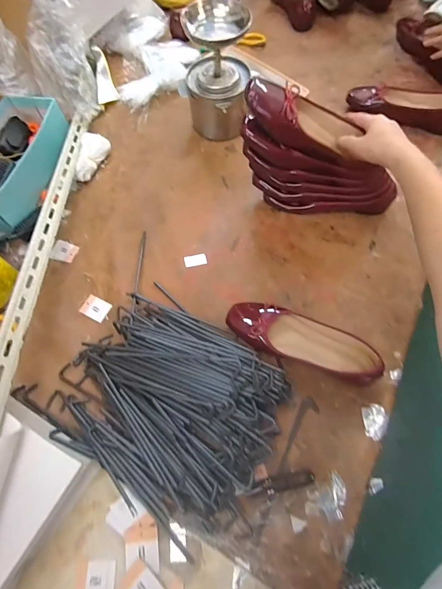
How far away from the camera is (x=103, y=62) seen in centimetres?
80.1

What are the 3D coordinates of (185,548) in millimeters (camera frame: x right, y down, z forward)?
(-45, 326, 419)

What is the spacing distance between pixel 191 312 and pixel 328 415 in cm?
28.2

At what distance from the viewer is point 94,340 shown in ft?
1.889

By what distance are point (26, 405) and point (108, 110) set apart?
701mm

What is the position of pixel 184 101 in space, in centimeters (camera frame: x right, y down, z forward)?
(-9.0, -47.6, 80.6)

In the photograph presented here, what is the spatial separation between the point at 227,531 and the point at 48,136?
791mm

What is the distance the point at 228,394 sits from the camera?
1.557ft

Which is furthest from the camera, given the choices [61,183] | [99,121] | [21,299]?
[99,121]

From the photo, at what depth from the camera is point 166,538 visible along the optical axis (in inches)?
16.66

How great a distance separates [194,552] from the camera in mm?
417

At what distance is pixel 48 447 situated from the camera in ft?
1.377

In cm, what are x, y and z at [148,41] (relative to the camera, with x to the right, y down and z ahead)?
(-20.5, -71.6, 92.4)

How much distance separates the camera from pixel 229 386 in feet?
1.579

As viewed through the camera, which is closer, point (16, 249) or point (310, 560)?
point (310, 560)

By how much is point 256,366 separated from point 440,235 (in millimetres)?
297

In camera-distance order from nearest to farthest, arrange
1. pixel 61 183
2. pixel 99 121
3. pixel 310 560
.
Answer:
pixel 310 560, pixel 61 183, pixel 99 121

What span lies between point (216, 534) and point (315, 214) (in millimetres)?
567

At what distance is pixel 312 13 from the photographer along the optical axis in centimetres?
90.3

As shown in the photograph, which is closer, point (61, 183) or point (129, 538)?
point (129, 538)

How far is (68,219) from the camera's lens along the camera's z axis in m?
0.681

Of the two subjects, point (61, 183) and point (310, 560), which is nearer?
point (310, 560)

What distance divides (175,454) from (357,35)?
1.154 m
